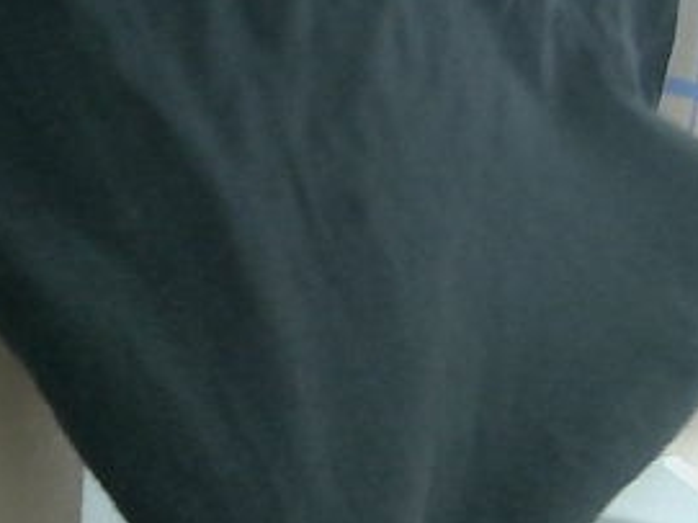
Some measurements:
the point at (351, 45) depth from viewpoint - 12.9 in
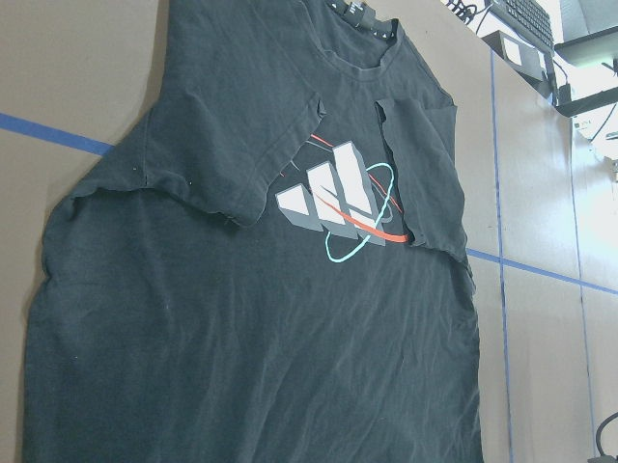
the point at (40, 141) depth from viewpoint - 11.7 in
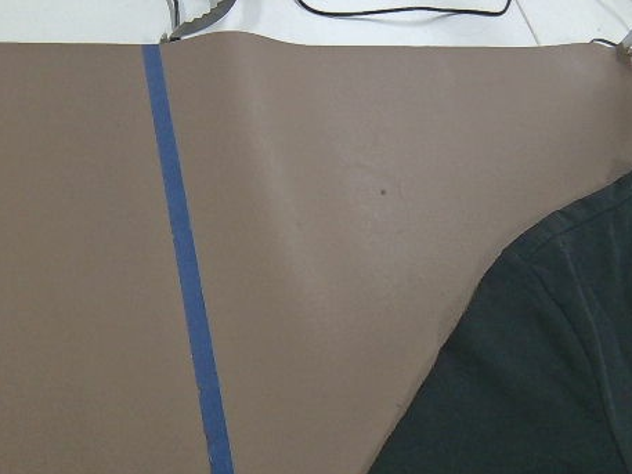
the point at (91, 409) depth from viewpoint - 11.2 in
